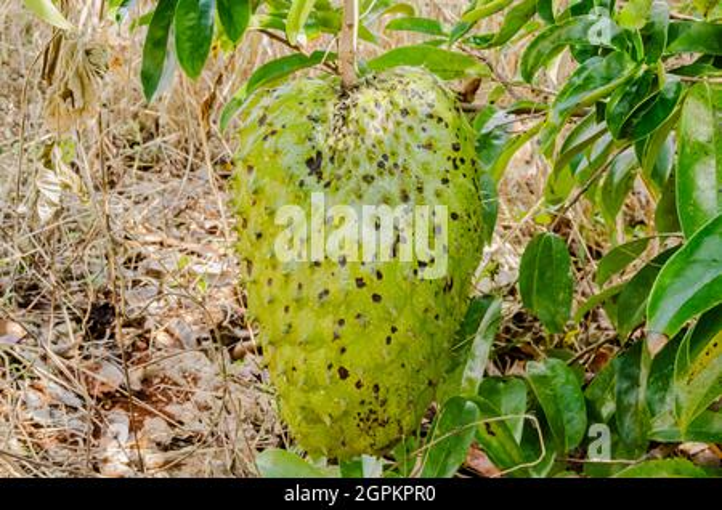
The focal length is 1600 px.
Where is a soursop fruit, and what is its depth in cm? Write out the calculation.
Location: (348, 292)
Opposite edges: (352, 456), (365, 77)
Size in the image = √((365 - 352)² + (456 - 77)²) = 379 px
Real size ≈ 22.8 cm
Depth = focal length × real size / size in the image = 1600 × 22.8 / 379 = 96.3 cm
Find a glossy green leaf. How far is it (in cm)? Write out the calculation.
Location: (430, 61)
Opposite edges: (368, 61), (488, 68)
Size in the image = √((488 - 368)² + (68 - 61)²) = 120 px
Real size ≈ 8.8 cm
Depth = focal length × real size / size in the image = 1600 × 8.8 / 120 = 117.3 cm
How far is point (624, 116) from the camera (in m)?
0.971
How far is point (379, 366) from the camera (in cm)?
96.0
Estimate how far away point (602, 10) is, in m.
1.010
